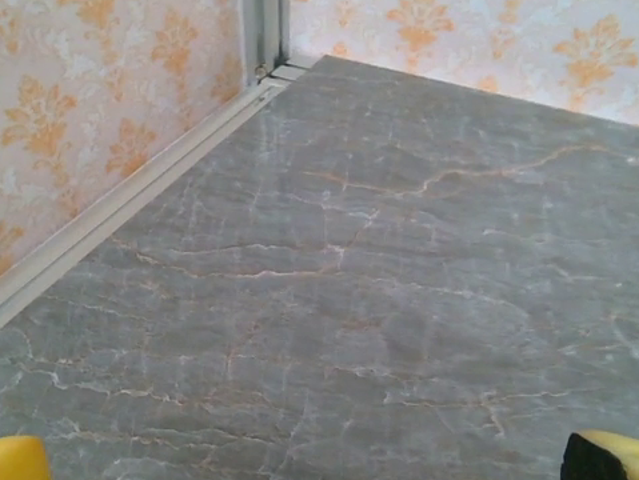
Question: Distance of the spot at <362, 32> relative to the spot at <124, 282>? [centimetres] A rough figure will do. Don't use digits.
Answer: Thirty-four centimetres

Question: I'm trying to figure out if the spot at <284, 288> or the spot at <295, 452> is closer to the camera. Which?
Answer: The spot at <295, 452>

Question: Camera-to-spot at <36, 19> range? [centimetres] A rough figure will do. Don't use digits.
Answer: Thirty-one centimetres

